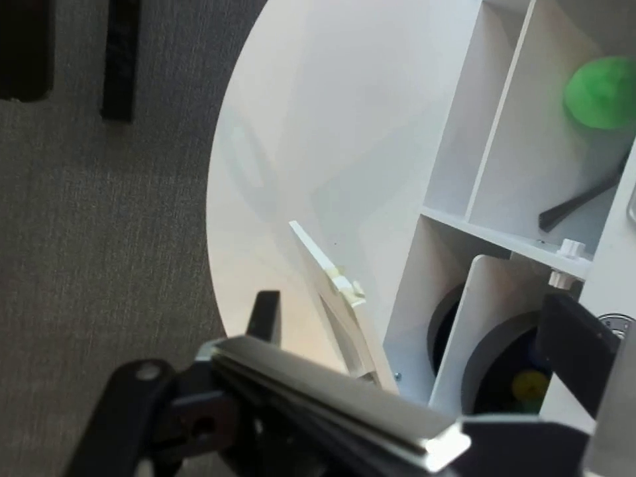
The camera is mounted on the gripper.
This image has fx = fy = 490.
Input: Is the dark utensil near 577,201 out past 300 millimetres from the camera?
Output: yes
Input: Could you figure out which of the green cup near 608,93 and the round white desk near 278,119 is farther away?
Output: the round white desk
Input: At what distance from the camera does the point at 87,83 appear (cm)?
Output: 120 centimetres
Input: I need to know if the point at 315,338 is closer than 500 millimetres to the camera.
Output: no
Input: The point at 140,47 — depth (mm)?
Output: 1206 millimetres
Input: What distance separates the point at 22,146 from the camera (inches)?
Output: 47 inches
